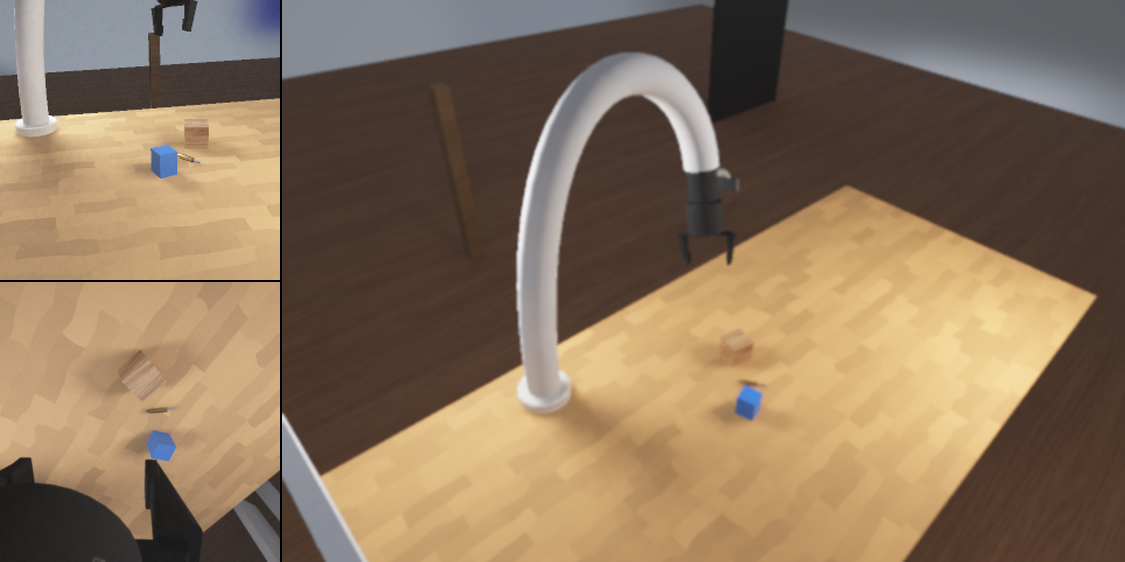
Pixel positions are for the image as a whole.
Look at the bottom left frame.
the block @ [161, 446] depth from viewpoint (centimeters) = 33.7
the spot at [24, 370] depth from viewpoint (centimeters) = 27.8
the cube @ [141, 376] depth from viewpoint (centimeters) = 26.5
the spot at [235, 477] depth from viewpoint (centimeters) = 48.1
